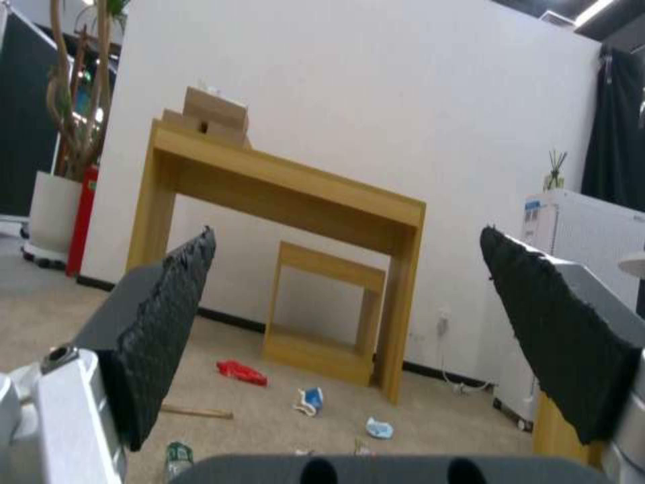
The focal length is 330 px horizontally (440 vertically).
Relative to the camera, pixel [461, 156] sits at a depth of 2.30 m.
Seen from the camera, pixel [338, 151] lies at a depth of 2.21 m.
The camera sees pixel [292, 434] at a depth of 1.09 m.
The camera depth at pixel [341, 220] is 1.88 m.
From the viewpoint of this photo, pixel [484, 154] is 2.32 m away.
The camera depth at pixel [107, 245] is 2.04 m.
